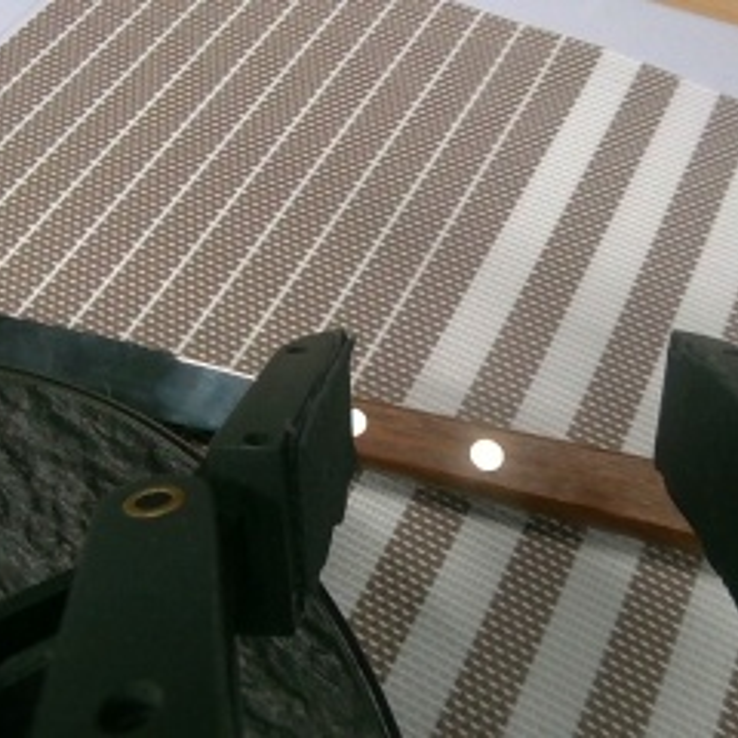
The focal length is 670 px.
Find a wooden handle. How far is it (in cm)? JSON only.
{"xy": [588, 484], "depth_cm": 12.8}
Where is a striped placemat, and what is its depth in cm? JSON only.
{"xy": [216, 176], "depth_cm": 16.7}
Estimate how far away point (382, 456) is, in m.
0.130
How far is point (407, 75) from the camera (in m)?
0.182
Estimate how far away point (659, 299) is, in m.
0.155
